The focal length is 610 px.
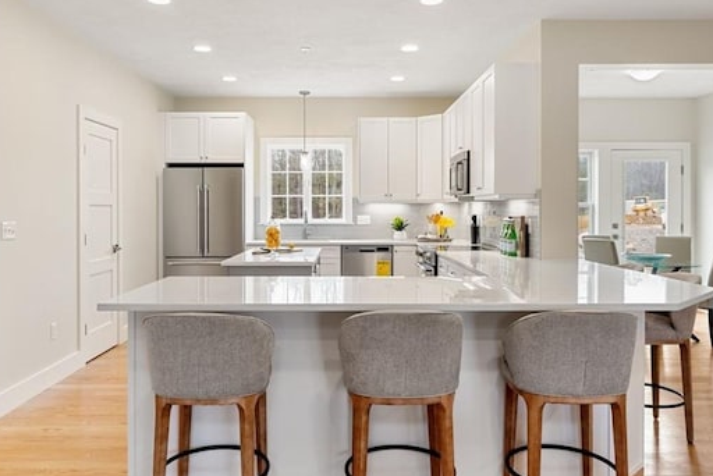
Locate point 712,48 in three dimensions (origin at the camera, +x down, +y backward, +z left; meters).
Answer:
(-1.37, -4.35, -2.56)

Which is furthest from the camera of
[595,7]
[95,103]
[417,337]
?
[95,103]

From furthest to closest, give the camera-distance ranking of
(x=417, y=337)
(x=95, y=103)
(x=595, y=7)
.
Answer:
1. (x=95, y=103)
2. (x=595, y=7)
3. (x=417, y=337)

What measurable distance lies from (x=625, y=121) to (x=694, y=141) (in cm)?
86

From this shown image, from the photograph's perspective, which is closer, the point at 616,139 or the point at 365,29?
the point at 365,29

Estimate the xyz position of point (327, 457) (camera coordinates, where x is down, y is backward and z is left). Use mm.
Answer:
(953, -2695, 124)

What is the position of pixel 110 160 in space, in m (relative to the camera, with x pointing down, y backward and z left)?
(-0.68, -5.44, 2.17)

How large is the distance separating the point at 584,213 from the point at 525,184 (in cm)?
347

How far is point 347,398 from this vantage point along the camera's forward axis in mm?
2686

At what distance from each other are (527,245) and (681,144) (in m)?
3.94

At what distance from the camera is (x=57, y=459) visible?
3.08 meters

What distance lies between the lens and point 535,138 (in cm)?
441

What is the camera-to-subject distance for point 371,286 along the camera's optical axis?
9.34 feet

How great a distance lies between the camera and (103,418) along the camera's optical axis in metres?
3.68

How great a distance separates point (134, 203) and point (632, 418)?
15.9 ft

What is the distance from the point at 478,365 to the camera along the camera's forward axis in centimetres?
267

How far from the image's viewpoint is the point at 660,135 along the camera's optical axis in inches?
291

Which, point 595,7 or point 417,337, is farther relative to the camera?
point 595,7

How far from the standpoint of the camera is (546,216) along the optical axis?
436cm

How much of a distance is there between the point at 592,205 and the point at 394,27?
13.6 feet

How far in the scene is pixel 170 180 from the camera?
6635mm

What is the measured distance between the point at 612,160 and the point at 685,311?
466 centimetres

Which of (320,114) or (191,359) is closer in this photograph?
(191,359)
